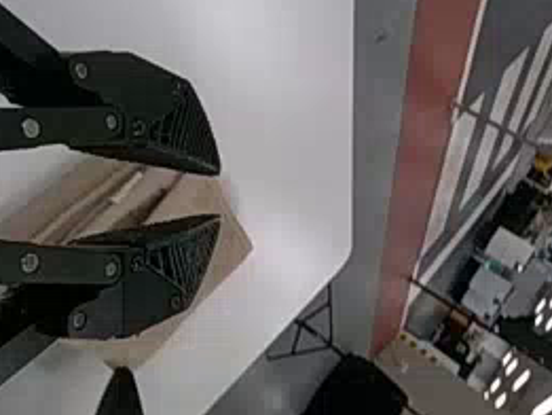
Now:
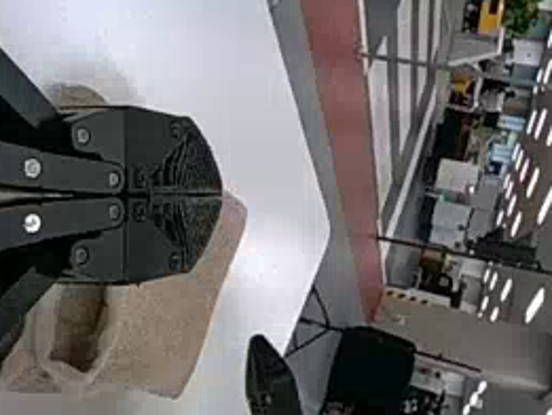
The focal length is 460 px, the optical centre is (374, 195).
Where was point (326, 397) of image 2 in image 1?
[305, 412]
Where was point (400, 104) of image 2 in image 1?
[476, 162]
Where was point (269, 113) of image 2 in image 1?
[324, 130]
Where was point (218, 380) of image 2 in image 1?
[196, 344]
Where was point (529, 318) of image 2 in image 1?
out of view
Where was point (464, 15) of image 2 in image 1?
out of view
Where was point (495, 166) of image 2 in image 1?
out of view
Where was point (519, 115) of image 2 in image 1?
out of view
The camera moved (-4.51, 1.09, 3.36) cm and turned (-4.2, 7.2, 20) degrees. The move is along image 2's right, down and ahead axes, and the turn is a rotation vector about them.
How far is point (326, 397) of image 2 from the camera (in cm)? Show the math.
Same point in image 1: (305, 412)
Lens distortion: small
Corrected for the turn = (305, 412) rotated by (4.2, -7.2, -20) degrees = (321, 396)
Disparity in x = 321 - 326 = -5 px, too small to triangulate
Depth by eye ≈ 447.2 cm
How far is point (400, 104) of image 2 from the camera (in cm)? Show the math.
Same point in image 1: (476, 162)
Lens distortion: small
Corrected for the turn = (476, 162) rotated by (4.2, -7.2, -20) degrees = (396, 107)
Disparity in x = 396 - 400 = -4 px, too small to triangulate
Depth by eye ≈ 520.9 cm
